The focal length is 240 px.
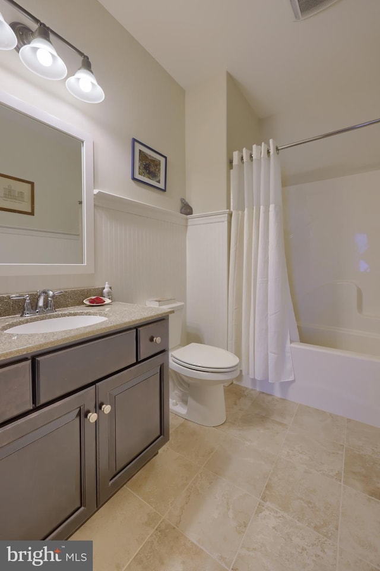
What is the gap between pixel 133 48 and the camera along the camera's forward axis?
169cm

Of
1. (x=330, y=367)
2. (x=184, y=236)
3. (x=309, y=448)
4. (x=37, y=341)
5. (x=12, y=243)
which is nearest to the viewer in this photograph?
(x=37, y=341)

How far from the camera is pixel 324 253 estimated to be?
2.40 metres

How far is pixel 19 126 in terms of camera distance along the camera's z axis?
113 centimetres

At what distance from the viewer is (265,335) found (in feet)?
6.08

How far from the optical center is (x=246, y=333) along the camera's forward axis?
194 centimetres

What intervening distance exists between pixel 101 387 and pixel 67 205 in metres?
1.00

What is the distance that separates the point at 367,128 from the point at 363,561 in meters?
2.92

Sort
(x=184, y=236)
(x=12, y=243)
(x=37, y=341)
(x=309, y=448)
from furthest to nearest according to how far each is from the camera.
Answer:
(x=184, y=236) > (x=309, y=448) > (x=12, y=243) > (x=37, y=341)

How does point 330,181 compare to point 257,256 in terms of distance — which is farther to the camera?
point 330,181

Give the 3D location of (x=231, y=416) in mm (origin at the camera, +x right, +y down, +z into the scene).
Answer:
(290, 915, 1655)

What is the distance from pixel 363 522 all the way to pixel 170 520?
2.58ft

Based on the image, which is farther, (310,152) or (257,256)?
(310,152)

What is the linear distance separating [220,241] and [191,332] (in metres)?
0.90

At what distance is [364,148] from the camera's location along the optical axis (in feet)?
7.14

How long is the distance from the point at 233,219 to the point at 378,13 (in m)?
1.55

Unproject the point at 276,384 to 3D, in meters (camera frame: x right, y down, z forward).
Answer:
(0.70, 0.80, 1.91)

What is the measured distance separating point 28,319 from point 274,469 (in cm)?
141

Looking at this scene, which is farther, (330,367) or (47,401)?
(330,367)

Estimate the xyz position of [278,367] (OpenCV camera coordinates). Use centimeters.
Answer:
(68, 63, 182)

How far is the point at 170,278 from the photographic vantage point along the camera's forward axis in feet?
6.73

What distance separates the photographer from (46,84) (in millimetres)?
1207

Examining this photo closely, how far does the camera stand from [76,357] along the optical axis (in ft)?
2.71
